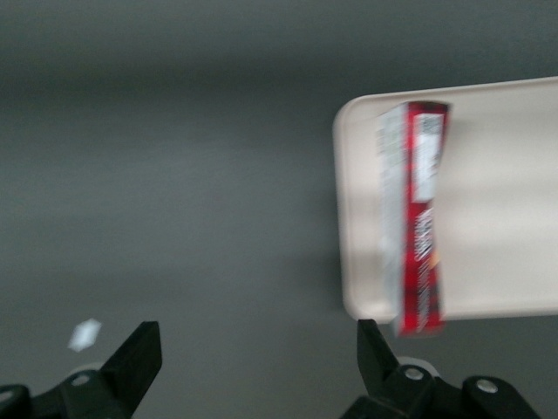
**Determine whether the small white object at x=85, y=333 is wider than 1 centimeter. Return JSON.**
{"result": true}

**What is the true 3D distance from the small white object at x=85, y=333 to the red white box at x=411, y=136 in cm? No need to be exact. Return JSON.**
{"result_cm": 47}

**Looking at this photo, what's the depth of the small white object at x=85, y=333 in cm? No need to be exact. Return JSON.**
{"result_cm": 45}

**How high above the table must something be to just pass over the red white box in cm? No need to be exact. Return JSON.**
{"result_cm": 10}

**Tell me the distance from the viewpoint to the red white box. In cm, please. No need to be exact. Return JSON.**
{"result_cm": 29}

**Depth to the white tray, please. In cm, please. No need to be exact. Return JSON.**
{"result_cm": 38}

